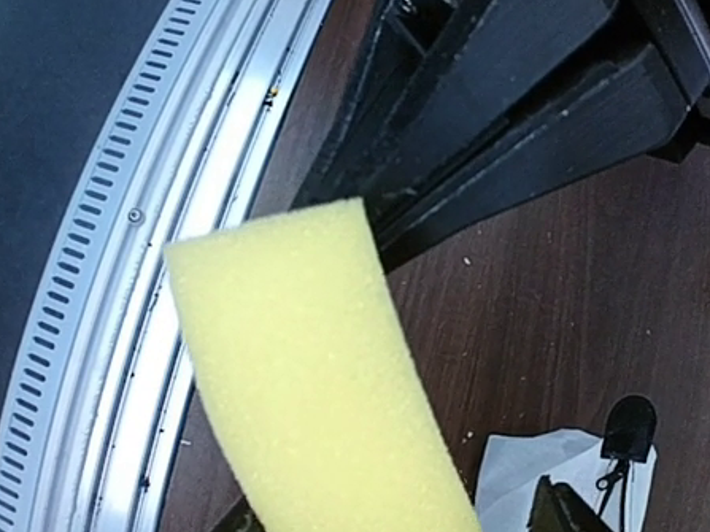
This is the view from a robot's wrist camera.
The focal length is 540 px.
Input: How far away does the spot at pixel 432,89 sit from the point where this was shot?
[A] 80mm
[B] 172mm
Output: [A]
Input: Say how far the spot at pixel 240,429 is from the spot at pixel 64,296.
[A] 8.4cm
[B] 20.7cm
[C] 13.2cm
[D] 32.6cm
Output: [D]
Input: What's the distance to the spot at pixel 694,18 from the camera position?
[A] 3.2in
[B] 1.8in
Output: [A]
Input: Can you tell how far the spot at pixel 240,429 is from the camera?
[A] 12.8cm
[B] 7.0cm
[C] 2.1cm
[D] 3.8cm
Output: [B]
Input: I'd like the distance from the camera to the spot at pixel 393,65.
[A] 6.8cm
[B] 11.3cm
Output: [B]
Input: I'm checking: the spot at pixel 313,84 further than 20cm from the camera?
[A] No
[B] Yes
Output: [B]
